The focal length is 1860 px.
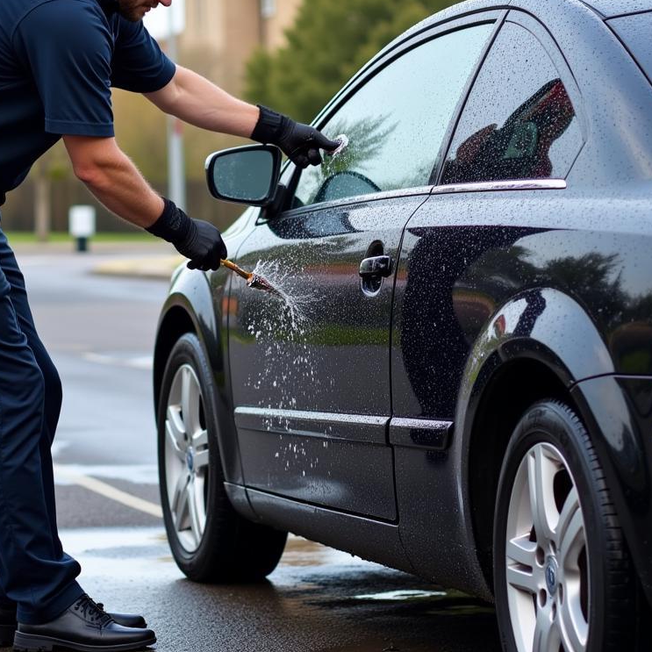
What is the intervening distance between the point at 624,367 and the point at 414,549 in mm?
1137

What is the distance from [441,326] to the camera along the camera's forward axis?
4.16 m

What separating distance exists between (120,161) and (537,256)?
144cm

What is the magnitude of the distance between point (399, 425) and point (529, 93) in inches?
32.6

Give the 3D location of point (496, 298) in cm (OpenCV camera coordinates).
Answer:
(36, -6, 392)

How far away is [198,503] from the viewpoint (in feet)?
19.5

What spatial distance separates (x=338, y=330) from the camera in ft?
15.5

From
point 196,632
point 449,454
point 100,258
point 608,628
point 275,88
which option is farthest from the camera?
point 275,88

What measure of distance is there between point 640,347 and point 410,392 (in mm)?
1025

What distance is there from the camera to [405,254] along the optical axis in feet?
14.3

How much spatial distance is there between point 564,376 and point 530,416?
232mm

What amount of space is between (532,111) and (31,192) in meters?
62.5

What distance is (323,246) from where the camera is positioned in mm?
4958

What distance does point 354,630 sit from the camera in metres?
5.14

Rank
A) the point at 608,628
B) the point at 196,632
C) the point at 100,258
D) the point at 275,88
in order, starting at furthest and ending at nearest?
the point at 275,88, the point at 100,258, the point at 196,632, the point at 608,628

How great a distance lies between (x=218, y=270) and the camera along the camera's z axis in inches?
229

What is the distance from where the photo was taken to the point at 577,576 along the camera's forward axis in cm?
373

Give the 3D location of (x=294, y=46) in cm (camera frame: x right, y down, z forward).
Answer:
(-96, -849, 5637)

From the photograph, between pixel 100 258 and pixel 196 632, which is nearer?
pixel 196 632

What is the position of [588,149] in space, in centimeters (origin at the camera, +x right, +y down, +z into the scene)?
(54, -36, 380)

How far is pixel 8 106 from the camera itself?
4895 millimetres

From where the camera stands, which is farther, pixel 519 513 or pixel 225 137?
pixel 225 137

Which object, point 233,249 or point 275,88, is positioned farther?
point 275,88
